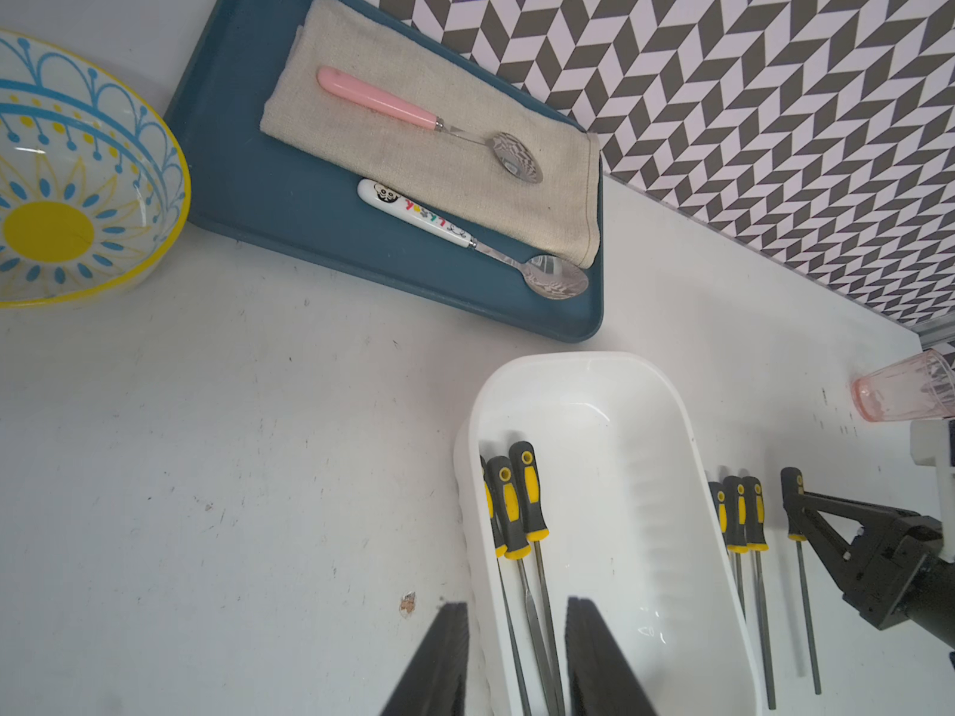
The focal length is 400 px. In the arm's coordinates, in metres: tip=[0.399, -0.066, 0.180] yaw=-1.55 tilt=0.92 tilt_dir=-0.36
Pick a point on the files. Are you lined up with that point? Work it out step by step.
Files: at (523, 495)
Where the gripper would land if lowered vertically: (364, 564)
Error right in the image ≈ 0.097 m
Error up in the image ≈ 0.038 m
Image right, in the arm's axes = (cos(yaw), sin(yaw)) = (cos(-1.55), sin(-1.55)) = (0.021, -1.000)
Image up, in the arm's axes = (-sin(yaw), cos(yaw)) = (1.000, 0.021)
Move = error right × image right + error up × image up = 0.097 × (0.021, -1.000) + 0.038 × (1.000, 0.021) = (0.040, -0.096) m
New position = tip + move = (0.399, -0.066) + (0.040, -0.096) = (0.439, -0.162) m
Length of the move = √(0.040² + (-0.096)²) = 0.104 m
Lined up (within 0.02 m)? 0.104 ≥ 0.02, so no
